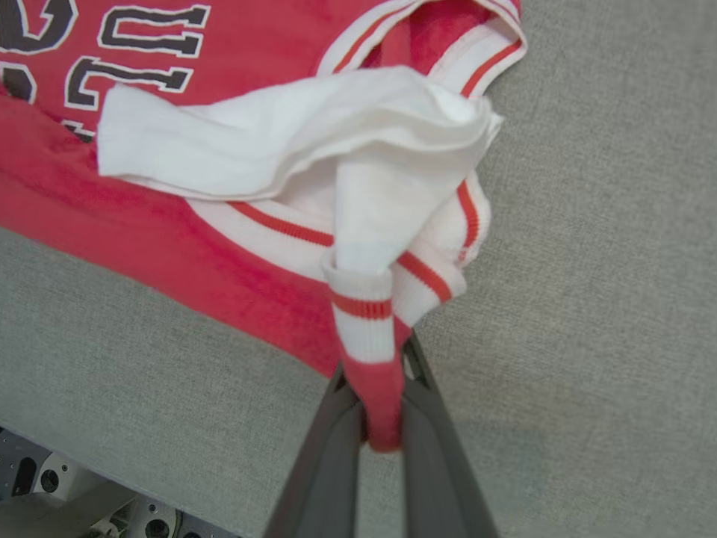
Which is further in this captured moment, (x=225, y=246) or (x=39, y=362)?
(x=39, y=362)

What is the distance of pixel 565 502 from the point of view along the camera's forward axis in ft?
0.491

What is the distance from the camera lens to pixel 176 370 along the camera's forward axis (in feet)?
0.564

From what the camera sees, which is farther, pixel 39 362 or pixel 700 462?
pixel 39 362

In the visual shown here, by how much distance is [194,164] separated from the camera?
13.6 cm

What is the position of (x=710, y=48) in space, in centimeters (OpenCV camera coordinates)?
(17.2, -10.9, 17.3)

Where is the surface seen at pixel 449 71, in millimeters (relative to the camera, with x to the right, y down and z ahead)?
(39, -84, 162)

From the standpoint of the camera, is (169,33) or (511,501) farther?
(169,33)

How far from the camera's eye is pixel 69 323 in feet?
0.591

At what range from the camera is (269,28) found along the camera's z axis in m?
0.168

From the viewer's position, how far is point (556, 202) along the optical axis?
0.545 feet

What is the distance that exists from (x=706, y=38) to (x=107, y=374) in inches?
13.11

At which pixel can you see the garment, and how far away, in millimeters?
(46, 179), 155 millimeters

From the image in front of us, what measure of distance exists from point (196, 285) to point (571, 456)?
17.5 centimetres

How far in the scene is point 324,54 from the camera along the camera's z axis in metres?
0.155

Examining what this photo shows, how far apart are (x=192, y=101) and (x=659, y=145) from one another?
0.209 m

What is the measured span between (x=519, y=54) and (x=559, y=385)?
15.2cm

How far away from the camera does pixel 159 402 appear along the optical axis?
171 mm
